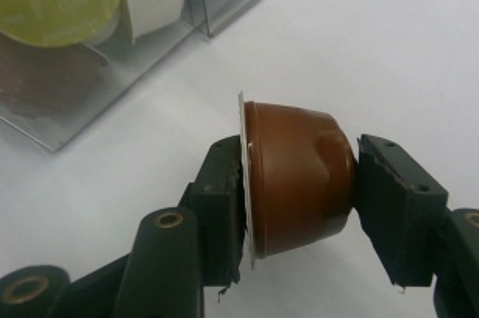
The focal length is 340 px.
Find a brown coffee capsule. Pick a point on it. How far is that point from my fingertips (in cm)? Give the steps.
Where the fingertips would meet: pixel (299, 169), depth ≈ 11.2 cm
Brown coffee capsule: pixel (297, 186), depth ≈ 8.8 cm
Forward = object depth - fingertip depth = 8.8 - 11.2 = -2.4 cm
Right of the fingertips ≈ -0.2 cm
Down from the fingertips ≈ 0.3 cm
Straight-line distance = sqrt(forward^2 + right^2 + down^2) = sqrt((-2.4)^2 + (-0.2)^2 + 0.3^2) = 2.4 cm
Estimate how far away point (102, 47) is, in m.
0.15
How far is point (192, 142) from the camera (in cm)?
16.8
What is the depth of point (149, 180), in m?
0.16
